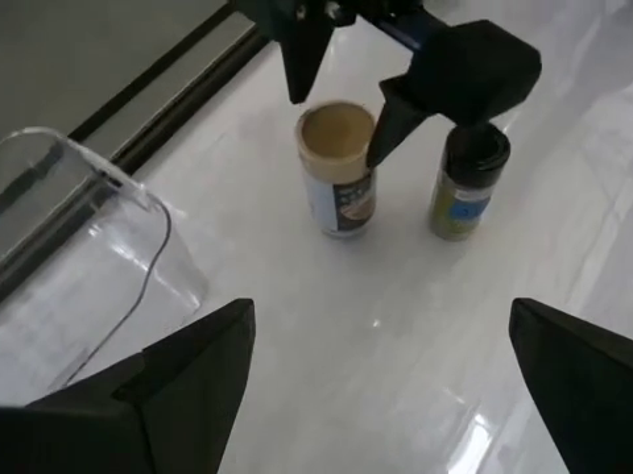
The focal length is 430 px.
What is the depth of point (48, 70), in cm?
184.5
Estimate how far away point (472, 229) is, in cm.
36.8
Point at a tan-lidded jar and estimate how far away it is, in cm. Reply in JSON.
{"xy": [334, 131], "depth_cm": 30.5}
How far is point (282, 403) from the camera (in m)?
0.326
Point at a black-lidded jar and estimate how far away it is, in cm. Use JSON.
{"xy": [478, 149], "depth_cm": 29.2}
